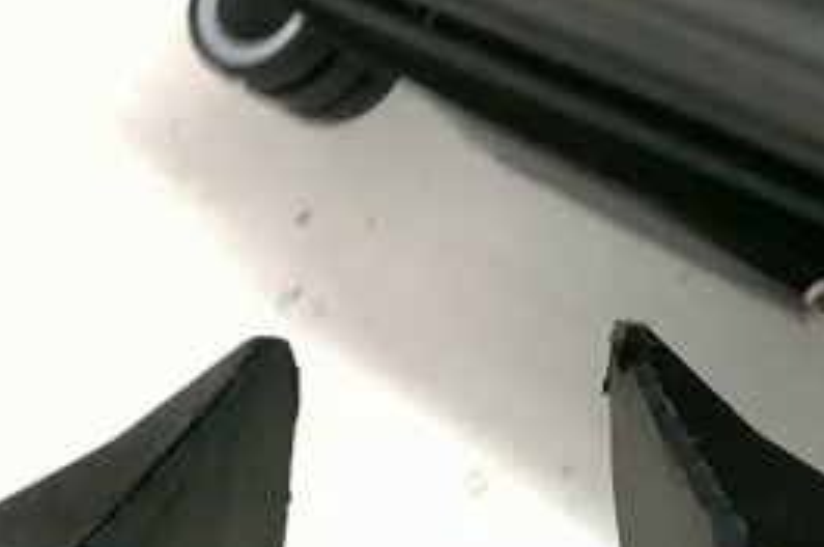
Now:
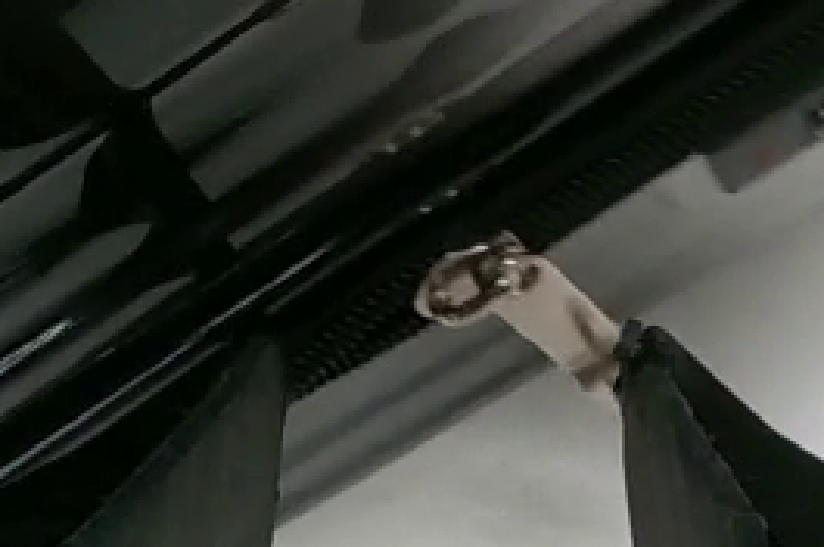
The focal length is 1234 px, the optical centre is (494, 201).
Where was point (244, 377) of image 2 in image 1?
on the gripper
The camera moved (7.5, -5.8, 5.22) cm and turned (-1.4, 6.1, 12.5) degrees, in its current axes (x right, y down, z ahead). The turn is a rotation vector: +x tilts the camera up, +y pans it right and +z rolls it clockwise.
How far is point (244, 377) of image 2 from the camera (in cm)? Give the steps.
Match in image 1: it moves with the camera, so can't triangulate
Depth: about 13.1 cm
